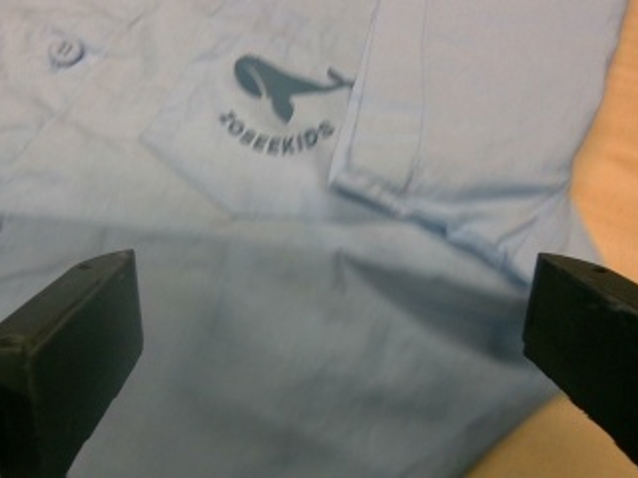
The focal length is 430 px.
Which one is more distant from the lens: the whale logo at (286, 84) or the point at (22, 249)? the whale logo at (286, 84)
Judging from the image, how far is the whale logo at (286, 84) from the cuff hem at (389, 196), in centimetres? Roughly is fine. roughly 6 cm
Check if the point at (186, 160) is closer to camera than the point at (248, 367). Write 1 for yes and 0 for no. 0
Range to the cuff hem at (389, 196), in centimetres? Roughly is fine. roughly 14 cm
